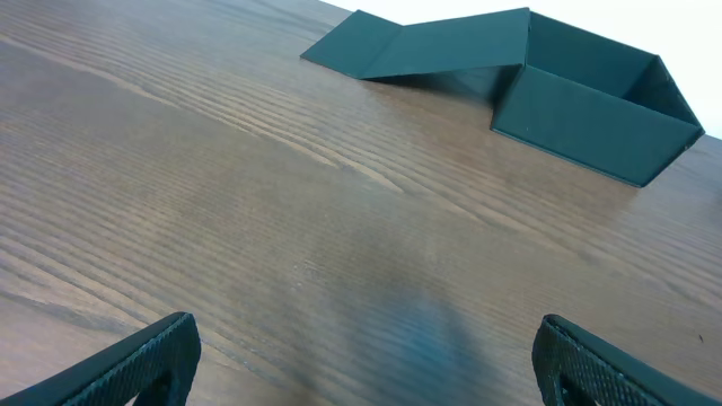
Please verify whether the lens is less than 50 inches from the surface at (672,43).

Yes.

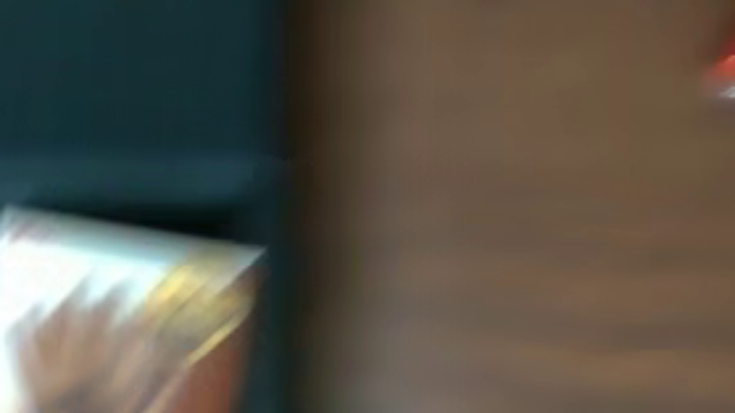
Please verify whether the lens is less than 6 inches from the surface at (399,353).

No.

